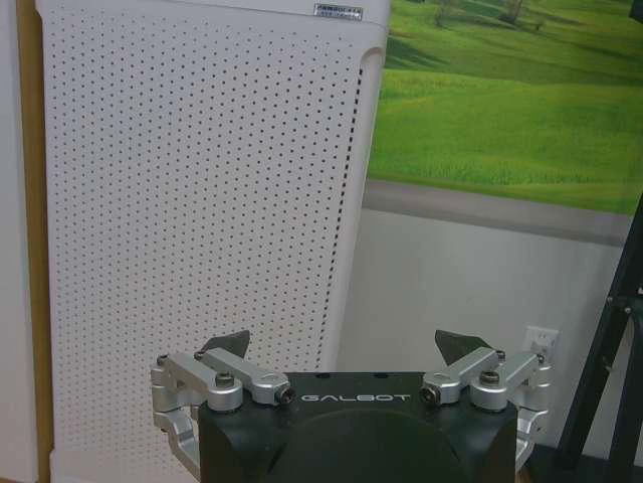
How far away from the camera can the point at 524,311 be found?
1.099m

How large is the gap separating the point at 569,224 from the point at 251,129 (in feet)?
2.868

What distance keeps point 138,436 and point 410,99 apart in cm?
99.3

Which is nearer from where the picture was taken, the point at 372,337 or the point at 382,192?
the point at 382,192

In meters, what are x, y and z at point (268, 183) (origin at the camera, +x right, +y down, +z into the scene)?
(-0.084, -0.099, 0.631)

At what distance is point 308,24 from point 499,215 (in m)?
0.730

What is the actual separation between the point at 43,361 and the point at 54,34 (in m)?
0.601

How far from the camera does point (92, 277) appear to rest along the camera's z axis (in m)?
0.716

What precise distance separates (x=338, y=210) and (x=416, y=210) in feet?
1.679

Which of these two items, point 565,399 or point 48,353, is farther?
point 565,399

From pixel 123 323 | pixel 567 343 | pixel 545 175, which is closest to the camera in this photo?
pixel 123 323

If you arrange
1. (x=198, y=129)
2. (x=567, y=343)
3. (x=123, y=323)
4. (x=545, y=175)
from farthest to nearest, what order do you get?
(x=567, y=343) > (x=545, y=175) > (x=123, y=323) > (x=198, y=129)

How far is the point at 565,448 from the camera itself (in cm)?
105.1

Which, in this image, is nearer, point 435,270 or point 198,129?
point 198,129

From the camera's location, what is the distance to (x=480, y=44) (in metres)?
0.970

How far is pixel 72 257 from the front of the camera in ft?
2.338

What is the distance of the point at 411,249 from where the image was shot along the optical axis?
1107 mm

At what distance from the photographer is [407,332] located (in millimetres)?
1165

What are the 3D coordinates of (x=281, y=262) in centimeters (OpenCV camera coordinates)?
(-6.6, 2.6, 65.7)

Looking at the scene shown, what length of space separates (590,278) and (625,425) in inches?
14.57

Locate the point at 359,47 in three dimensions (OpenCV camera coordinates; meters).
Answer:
(0.054, -0.286, 0.568)

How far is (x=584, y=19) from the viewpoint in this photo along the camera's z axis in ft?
3.040

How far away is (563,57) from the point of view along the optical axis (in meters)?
0.950
